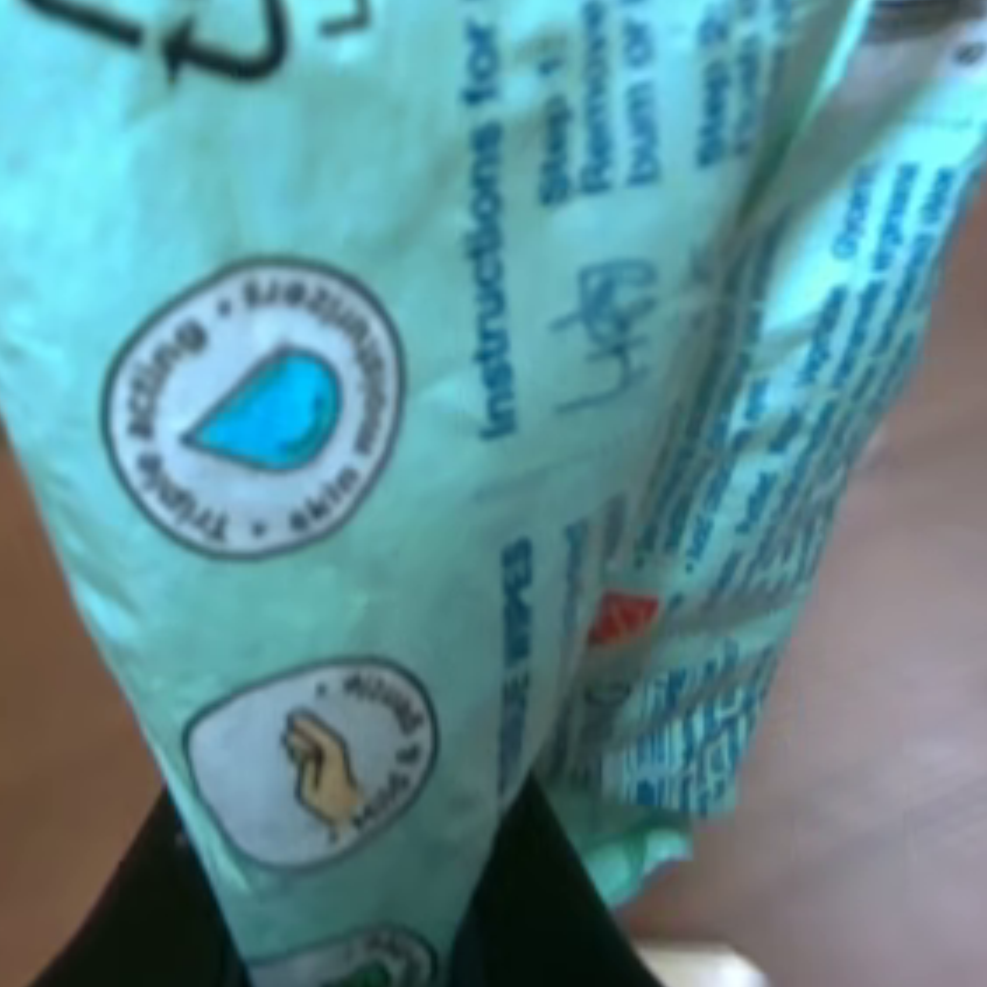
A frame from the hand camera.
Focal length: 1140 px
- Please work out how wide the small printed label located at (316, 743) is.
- 0.013 m.
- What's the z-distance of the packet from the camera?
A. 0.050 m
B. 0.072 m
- A
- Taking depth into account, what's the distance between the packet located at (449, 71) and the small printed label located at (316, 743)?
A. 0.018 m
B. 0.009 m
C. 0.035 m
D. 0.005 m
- C
